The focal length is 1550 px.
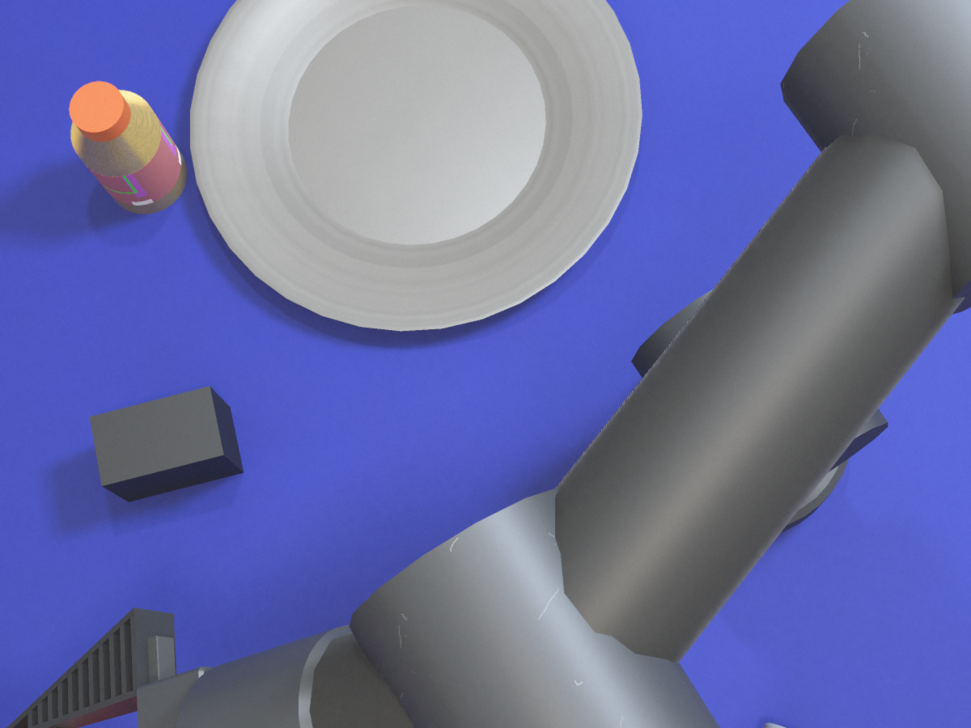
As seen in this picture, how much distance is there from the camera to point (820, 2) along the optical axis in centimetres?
93.2

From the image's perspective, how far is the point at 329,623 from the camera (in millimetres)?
854

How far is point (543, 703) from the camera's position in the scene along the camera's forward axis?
0.47 m

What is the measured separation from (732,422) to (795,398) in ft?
0.07

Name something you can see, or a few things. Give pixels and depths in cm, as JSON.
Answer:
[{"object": "bottle", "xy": [126, 148], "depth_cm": 85.3}, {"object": "plate", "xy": [414, 149], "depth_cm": 92.1}]

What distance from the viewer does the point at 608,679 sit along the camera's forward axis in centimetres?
47.7

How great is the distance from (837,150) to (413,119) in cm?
45.2

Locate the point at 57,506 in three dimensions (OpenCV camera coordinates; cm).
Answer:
(-24.5, 8.2, 88.2)

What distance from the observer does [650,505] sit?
486 mm

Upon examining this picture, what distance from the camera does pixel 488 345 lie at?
89.0 cm

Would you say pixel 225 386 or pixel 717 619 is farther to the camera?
pixel 225 386

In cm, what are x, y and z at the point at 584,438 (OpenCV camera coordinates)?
(5.6, 4.2, 87.2)

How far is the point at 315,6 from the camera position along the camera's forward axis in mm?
943

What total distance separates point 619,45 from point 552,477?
260 mm

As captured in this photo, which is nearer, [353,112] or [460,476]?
[460,476]

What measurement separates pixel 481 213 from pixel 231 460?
205 millimetres

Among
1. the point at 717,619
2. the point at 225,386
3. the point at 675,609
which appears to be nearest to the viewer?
the point at 675,609

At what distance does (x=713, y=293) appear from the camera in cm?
51.8
